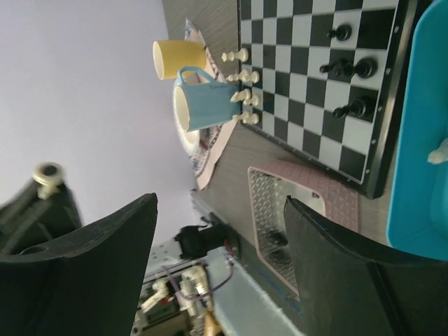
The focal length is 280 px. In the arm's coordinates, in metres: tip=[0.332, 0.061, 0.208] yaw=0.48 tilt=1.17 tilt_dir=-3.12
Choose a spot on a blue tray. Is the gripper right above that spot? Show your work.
Blue tray: pixel (417, 224)
Spot straight below the gripper: (420, 150)
Gap right in the picture: about 0.017 m
Gap up in the picture: about -0.062 m
Picture right, in the arm's axes = (cos(yaw), sin(yaw)) = (cos(0.48), sin(0.48)) = (0.887, 0.462)
Picture up, in the arm's axes = (-sin(yaw), cos(yaw)) = (-0.462, 0.887)
Move = gap right * picture right + gap up * picture up = 0.017 * (0.887, 0.462) + (-0.062) * (-0.462, 0.887) = (0.044, -0.047) m
Target = tip + move = (0.332, 0.061) + (0.044, -0.047) = (0.376, 0.014) m
Distance to move = sqrt(0.044^2 + (-0.047)^2) = 0.064 m
Lined up (within 0.02 m)? 0.064 >= 0.02, so no
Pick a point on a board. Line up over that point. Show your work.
Board: pixel (285, 38)
Spot straight below the gripper: (420, 150)
Gap right in the picture: about -0.188 m
Gap up in the picture: about 0.078 m
Picture right, in the arm's axes = (cos(yaw), sin(yaw)) = (cos(0.48), sin(0.48)) = (0.887, 0.462)
Picture up, in the arm's axes = (-sin(yaw), cos(yaw)) = (-0.462, 0.887)
Move = gap right * picture right + gap up * picture up = -0.188 * (0.887, 0.462) + 0.078 * (-0.462, 0.887) = (-0.203, -0.018) m
Target = tip + move = (0.332, 0.061) + (-0.203, -0.018) = (0.129, 0.043) m
Distance to move = sqrt((-0.203)^2 + (-0.018)^2) = 0.204 m
Already lined up (within 0.02 m)? 0.204 >= 0.02, so no
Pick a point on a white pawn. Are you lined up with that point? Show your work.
White pawn: pixel (241, 55)
Spot straight below the gripper: (420, 150)
Gap right in the picture: about -0.286 m
Gap up in the picture: about 0.052 m
Picture right, in the arm's axes = (cos(yaw), sin(yaw)) = (cos(0.48), sin(0.48)) = (0.887, 0.462)
Picture up, in the arm's axes = (-sin(yaw), cos(yaw)) = (-0.462, 0.887)
Move = gap right * picture right + gap up * picture up = -0.286 * (0.887, 0.462) + 0.052 * (-0.462, 0.887) = (-0.278, -0.086) m
Target = tip + move = (0.332, 0.061) + (-0.278, -0.086) = (0.054, -0.025) m
Distance to move = sqrt((-0.278)^2 + (-0.086)^2) = 0.291 m
Lined up (within 0.02 m)? 0.291 >= 0.02, so no
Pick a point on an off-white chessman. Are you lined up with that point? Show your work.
Off-white chessman: pixel (245, 76)
Spot straight below the gripper: (420, 150)
Gap right in the picture: about -0.260 m
Gap up in the picture: about 0.025 m
Picture right, in the arm's axes = (cos(yaw), sin(yaw)) = (cos(0.48), sin(0.48)) = (0.887, 0.462)
Picture up, in the arm's axes = (-sin(yaw), cos(yaw)) = (-0.462, 0.887)
Move = gap right * picture right + gap up * picture up = -0.260 * (0.887, 0.462) + 0.025 * (-0.462, 0.887) = (-0.242, -0.098) m
Target = tip + move = (0.332, 0.061) + (-0.242, -0.098) = (0.090, -0.037) m
Distance to move = sqrt((-0.242)^2 + (-0.098)^2) = 0.261 m
Lined up (within 0.02 m)? 0.261 >= 0.02, so no
